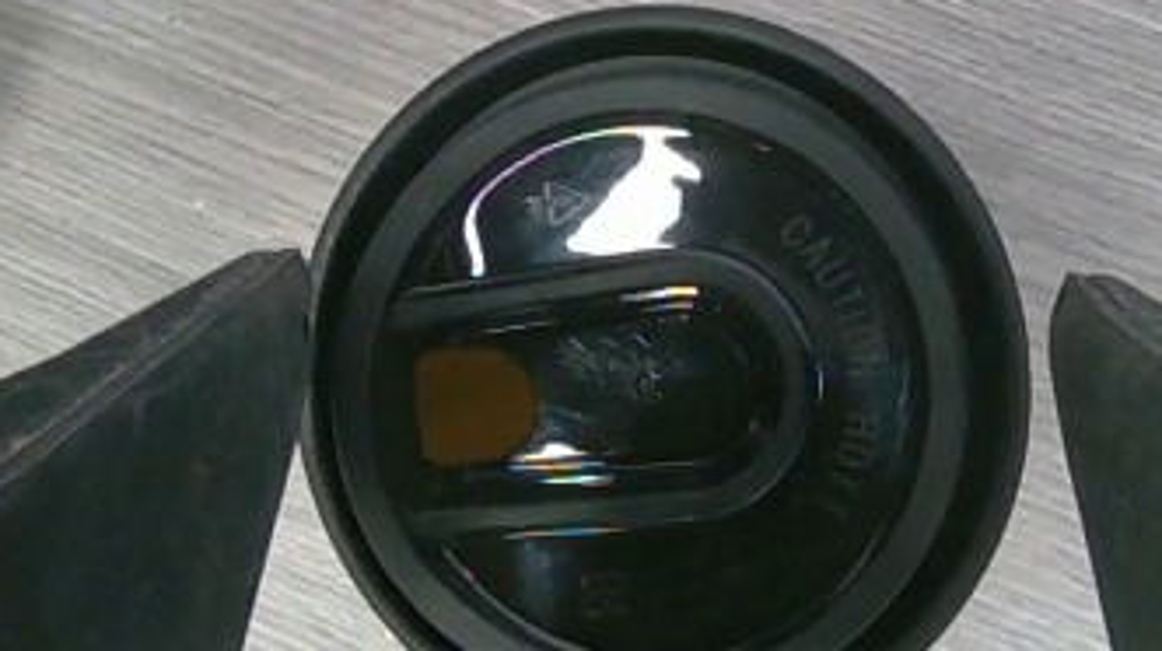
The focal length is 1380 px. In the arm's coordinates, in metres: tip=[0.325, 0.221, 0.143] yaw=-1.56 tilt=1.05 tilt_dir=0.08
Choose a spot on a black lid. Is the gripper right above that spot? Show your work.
Black lid: at (666, 446)
Where the gripper would land: (672, 310)
Error right in the image ≈ 0.000 m
Error up in the image ≈ -0.015 m
Image right, in the arm's axes = (cos(yaw), sin(yaw)) = (cos(-1.56), sin(-1.56)) = (0.011, -1.000)
Image up, in the arm's axes = (-sin(yaw), cos(yaw)) = (1.000, 0.011)
Move = error right * image right + error up * image up = 0.000 * (0.011, -1.000) + (-0.015) * (1.000, 0.011) = (-0.015, 0.000) m
New position = tip + move = (0.325, 0.221) + (-0.015, 0.000) = (0.310, 0.221) m
Distance to move = sqrt((-0.015)^2 + 0.000^2) = 0.015 m
Lined up (within 0.02 m)? 0.015 < 0.02, so yes
